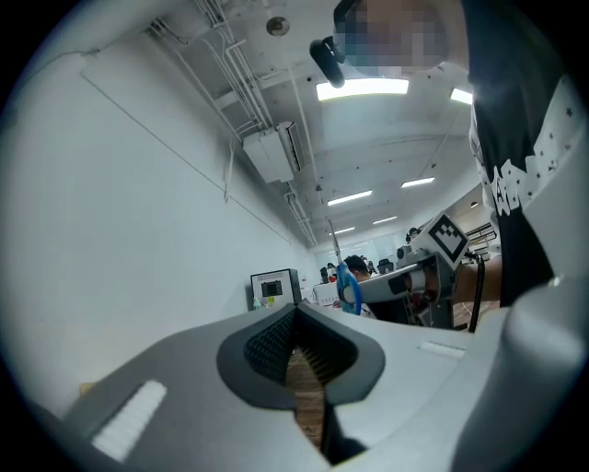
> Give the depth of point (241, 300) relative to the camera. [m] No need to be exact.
The depth is 1.24 metres.
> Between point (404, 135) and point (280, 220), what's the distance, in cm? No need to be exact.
roughly 370 centimetres
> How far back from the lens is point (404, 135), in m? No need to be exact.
Maybe 2.28 metres.
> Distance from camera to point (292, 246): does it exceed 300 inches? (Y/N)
N
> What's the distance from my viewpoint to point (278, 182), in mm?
Maybe 3571 millimetres.
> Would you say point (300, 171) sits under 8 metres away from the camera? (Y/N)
Y
